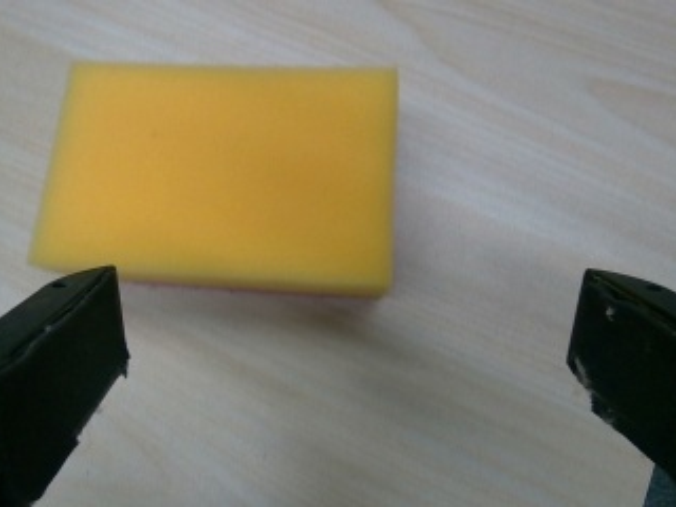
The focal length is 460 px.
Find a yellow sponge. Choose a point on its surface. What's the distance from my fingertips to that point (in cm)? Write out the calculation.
Where the fingertips would meet: pixel (341, 279), depth ≈ 11.2 cm
Yellow sponge: pixel (220, 184), depth ≈ 13.7 cm
Ahead = object depth - fingertip depth = 13.7 - 11.2 = 2.5 cm
Right of the fingertips ≈ -3.4 cm
Down from the fingertips ≈ -2.7 cm
Straight-line distance = √(ahead² + right² + down²) = √(2.5² + (-3.4)² + (-2.7)²) = 5.0 cm
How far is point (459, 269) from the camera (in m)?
0.159
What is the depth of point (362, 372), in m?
0.153
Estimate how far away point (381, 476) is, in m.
0.146
